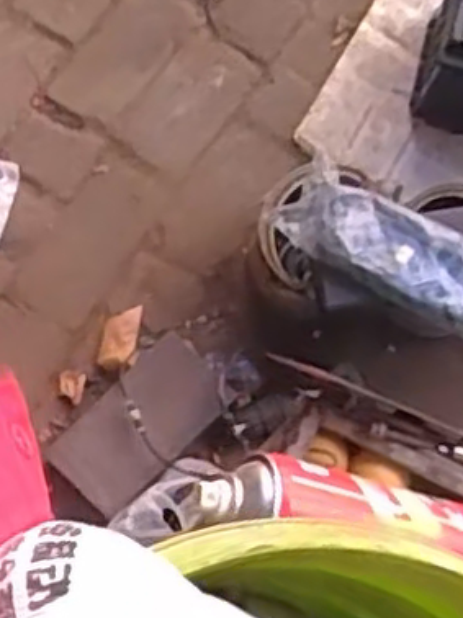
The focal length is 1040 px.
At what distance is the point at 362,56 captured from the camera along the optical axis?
1.434 meters

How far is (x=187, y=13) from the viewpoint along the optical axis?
56.61 inches

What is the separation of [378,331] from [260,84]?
0.368m

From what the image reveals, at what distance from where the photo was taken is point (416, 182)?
4.607ft

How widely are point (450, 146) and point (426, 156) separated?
0.121 ft

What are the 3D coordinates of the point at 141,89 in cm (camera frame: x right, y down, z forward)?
(-11.9, -28.7, 138.9)

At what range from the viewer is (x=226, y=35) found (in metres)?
1.435

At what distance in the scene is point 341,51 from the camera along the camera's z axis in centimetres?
143.7

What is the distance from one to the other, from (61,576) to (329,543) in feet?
0.348

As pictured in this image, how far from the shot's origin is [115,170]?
4.460 ft

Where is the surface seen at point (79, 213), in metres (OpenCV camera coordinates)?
(-0.197, -0.123, 1.352)

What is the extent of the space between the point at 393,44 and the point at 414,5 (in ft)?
0.215

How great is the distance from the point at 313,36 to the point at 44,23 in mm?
359

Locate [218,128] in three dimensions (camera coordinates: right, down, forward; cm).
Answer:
(-1.8, -23.5, 138.4)

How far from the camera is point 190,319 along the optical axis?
4.312 feet

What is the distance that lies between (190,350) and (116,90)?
1.202 feet

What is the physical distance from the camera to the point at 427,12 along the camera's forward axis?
1.454 m
